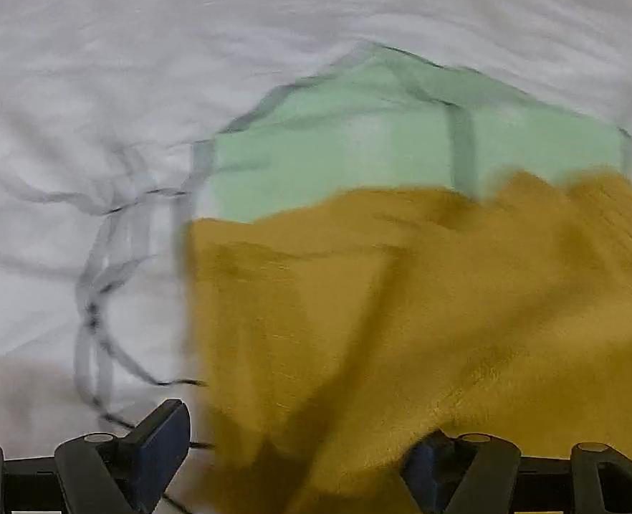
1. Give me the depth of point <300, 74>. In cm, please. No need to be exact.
approx. 30 cm
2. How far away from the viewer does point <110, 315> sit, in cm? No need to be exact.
approx. 19 cm
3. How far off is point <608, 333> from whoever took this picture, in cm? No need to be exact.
approx. 16 cm
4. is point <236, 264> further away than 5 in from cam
yes
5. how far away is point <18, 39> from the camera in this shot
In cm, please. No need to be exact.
approx. 32 cm
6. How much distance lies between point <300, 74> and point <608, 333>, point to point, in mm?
approx. 223 mm
